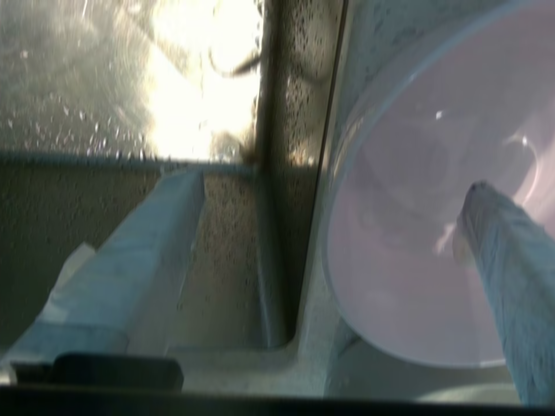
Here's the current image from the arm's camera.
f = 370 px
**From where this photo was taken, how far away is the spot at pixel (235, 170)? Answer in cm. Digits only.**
38.6

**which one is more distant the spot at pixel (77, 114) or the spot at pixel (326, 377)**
spot at pixel (77, 114)

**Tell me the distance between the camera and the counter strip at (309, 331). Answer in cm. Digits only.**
20.0

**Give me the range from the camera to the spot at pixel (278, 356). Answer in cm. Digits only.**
22.0

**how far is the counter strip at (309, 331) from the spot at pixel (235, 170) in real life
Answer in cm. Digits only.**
22.1

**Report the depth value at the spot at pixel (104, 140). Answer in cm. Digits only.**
37.1

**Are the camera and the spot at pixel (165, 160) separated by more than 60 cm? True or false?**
false

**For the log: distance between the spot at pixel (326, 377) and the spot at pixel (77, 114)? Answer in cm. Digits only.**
31.8

